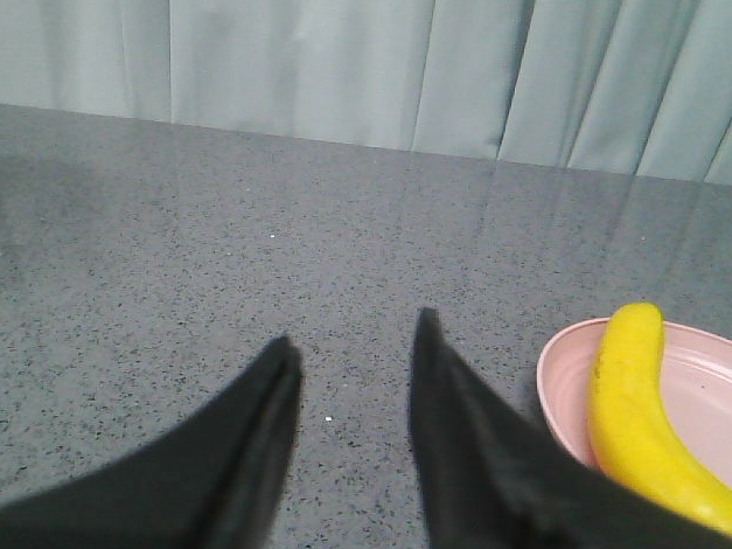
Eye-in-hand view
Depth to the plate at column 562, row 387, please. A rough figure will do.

It's roughly 14in from the lens.

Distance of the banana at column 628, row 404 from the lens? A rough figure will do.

Roughly 12in from the viewpoint.

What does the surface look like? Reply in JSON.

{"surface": "grey, speckled, flat"}

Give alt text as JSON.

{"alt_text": "A yellow banana on a pink plate at the right of a grey speckled surface, with dark blurry gripper fingers in front"}

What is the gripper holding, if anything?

The gripper isn't holding anything.

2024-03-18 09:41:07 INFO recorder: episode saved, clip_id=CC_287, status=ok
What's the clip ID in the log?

The clip ID is CC_287.

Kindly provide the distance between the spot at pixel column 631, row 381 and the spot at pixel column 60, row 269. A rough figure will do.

About 16in, straight-line.

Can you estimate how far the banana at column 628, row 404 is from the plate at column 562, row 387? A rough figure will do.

Best guess: 2in.

